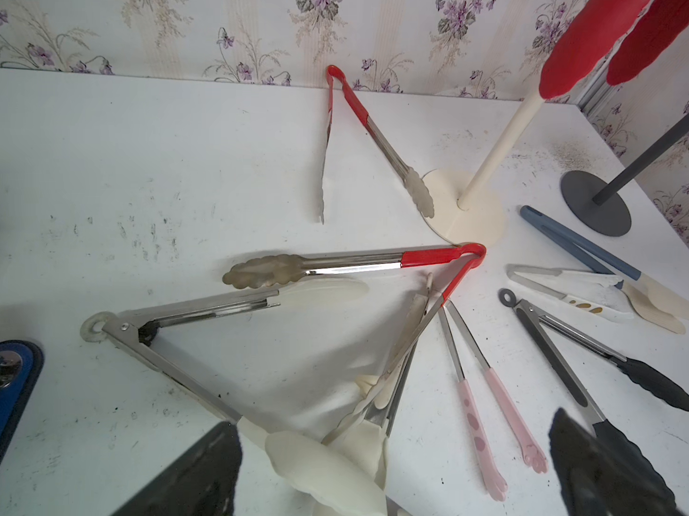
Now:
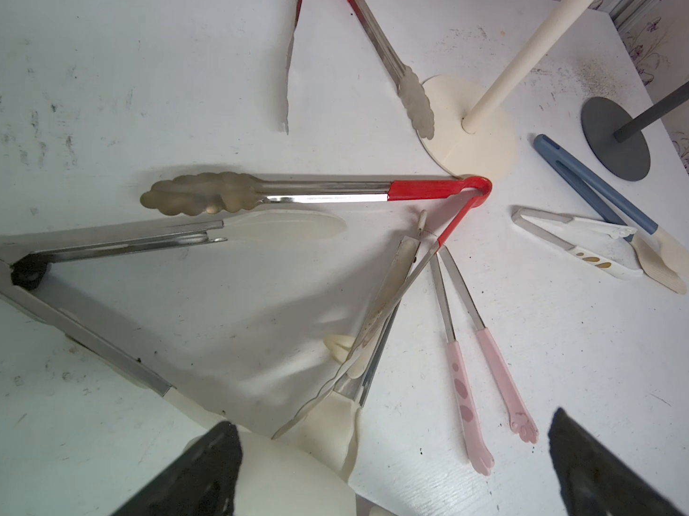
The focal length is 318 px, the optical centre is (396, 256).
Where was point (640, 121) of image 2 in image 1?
[613, 185]
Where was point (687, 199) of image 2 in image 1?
[675, 248]
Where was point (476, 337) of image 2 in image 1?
[484, 378]
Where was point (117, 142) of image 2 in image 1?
[204, 240]
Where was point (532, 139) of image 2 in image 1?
[519, 210]
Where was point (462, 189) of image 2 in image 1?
[461, 254]
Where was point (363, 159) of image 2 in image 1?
[380, 237]
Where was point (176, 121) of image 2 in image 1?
[244, 222]
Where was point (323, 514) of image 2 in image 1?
[362, 502]
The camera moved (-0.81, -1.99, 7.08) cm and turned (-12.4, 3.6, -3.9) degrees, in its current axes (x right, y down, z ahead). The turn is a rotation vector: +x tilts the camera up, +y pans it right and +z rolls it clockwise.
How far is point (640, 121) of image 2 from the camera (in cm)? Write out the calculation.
Match in image 1: (613, 185)
Lens distortion: small, but non-square pixels can throw off triangulation
Depth ≈ 45.9 cm
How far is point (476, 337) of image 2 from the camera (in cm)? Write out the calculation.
Match in image 1: (484, 378)
Lens distortion: small, but non-square pixels can throw off triangulation
Depth ≈ 30.4 cm
